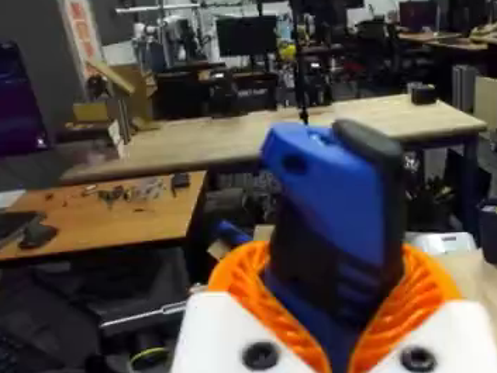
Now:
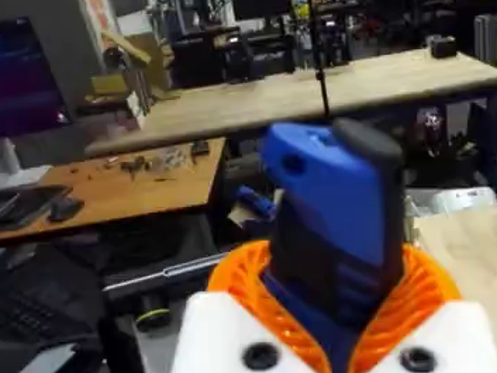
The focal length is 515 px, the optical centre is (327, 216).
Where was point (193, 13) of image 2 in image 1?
[179, 47]
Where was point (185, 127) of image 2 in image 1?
[165, 158]
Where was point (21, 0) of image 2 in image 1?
[7, 25]
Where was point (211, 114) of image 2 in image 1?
[193, 147]
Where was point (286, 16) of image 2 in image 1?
[271, 55]
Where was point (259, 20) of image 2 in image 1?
[244, 57]
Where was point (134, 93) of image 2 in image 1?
[116, 122]
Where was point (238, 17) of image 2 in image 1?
[224, 53]
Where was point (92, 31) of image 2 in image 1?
[76, 59]
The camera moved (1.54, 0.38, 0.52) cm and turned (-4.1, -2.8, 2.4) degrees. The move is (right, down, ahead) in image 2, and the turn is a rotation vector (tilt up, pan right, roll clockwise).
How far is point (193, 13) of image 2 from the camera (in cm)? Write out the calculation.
In image 1: (179, 47)
Lens distortion: small
Without the rotation = (179, 47) rotated by (4.1, 2.8, -2.4) degrees = (195, 14)
Parallax in x = 195 - 193 = 2 px, too small to triangulate
Depth ≈ 448.5 cm
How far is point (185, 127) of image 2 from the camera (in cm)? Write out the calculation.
In image 1: (165, 158)
Lens distortion: small
Without the rotation = (165, 158) rotated by (4.1, 2.8, -2.4) degrees = (188, 128)
Parallax in x = 188 - 185 = 3 px, too small to triangulate
Depth ≈ 239.3 cm
